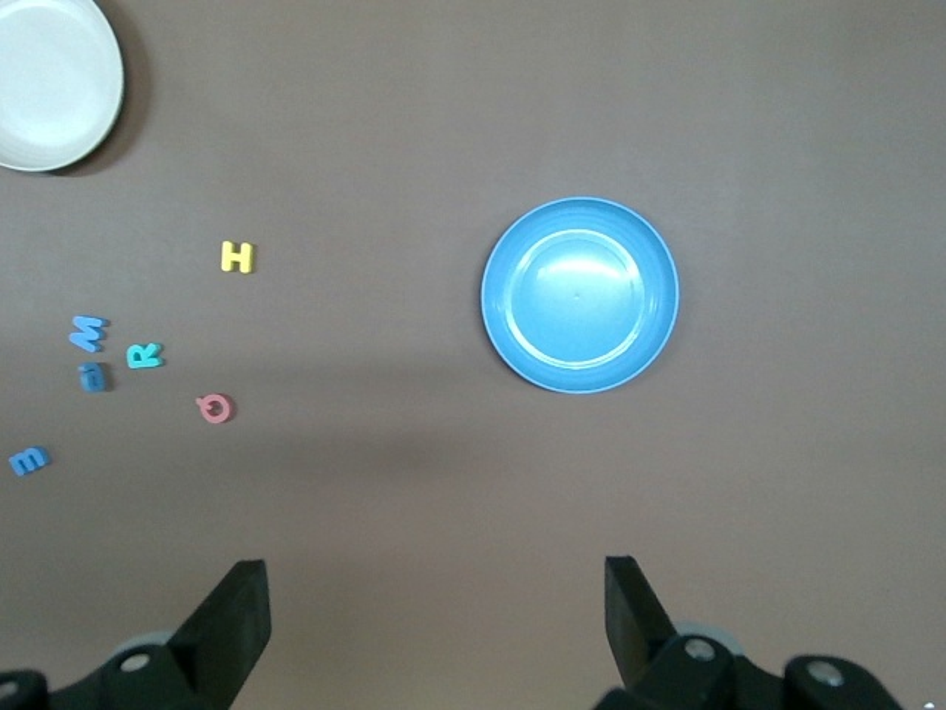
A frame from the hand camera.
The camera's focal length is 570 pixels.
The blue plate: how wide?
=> 19.6 centimeters
